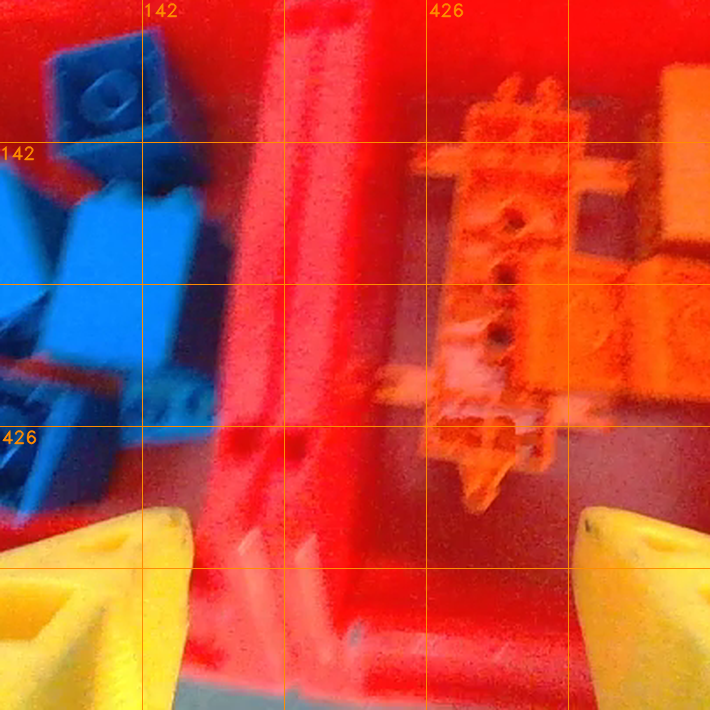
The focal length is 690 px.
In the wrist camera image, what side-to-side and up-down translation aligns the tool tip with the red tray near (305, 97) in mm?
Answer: left 16, up 45
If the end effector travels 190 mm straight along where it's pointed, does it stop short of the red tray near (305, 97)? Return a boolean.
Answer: false
